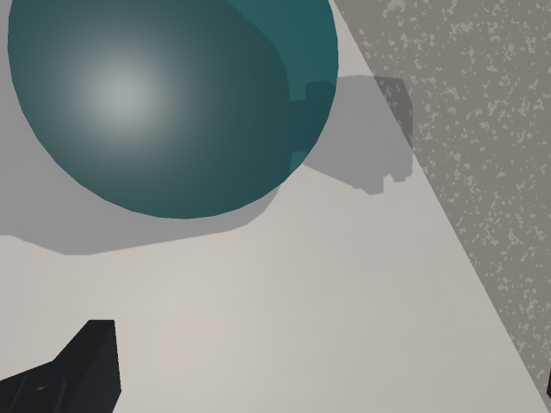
From the coaster at (175,95), how far is the spot at (16,166) (cm)? Answer: 5.2 cm.
From the spot at (310,398), how far is the spot at (372,5) (cm)? Answer: 14.4 cm.
From the spot at (134,242), how far is the spot at (242,379) (cm)? Answer: 6.4 cm.
From the spot at (92,109), how far is the spot at (46,261) (cm)? Answer: 5.0 cm.
